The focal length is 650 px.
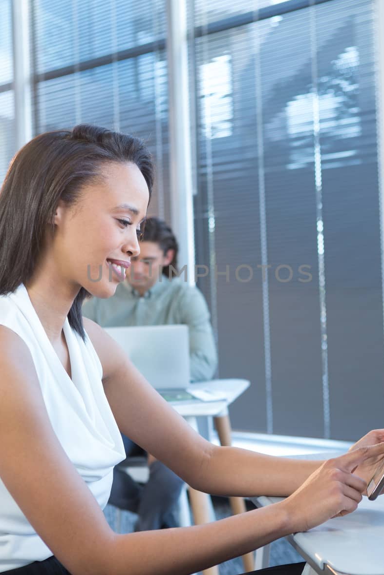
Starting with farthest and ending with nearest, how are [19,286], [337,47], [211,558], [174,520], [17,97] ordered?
[17,97] > [337,47] > [174,520] > [19,286] > [211,558]

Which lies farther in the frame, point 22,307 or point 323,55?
point 323,55

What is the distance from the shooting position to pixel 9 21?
442 cm

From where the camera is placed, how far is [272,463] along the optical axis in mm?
1123

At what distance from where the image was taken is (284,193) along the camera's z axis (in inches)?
128

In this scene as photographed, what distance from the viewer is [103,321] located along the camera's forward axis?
121 inches

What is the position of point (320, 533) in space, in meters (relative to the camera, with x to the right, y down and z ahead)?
(0.16, 0.32, 0.84)

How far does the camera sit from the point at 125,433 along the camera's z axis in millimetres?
1305

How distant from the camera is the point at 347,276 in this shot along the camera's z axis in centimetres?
307

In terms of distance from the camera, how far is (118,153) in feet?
3.81

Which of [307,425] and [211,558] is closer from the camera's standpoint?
[211,558]

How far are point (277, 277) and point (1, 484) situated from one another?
246cm

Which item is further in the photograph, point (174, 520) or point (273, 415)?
point (273, 415)

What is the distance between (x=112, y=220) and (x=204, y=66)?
2.67 metres

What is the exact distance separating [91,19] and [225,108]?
3.90ft

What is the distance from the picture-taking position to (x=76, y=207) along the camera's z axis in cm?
108

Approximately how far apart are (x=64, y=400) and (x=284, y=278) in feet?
7.70

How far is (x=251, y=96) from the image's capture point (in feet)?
11.0

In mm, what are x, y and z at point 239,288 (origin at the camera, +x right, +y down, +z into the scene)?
(248, 6, 3413)

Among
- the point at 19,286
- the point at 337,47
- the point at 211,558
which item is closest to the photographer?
the point at 211,558

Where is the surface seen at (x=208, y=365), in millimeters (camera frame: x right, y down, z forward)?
(71, 335, 2810)

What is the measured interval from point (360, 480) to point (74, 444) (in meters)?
0.43

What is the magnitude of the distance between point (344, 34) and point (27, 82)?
2.27 m
